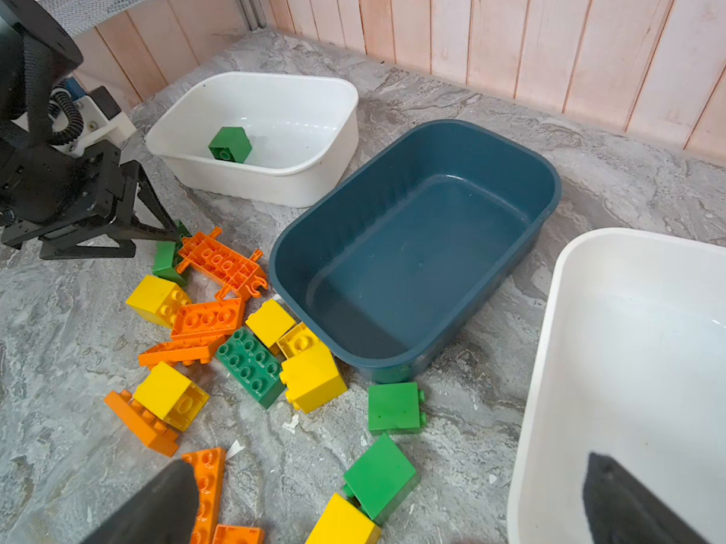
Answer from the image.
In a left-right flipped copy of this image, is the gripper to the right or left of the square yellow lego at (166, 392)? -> Left.
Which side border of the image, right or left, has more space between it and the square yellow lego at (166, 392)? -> Right.
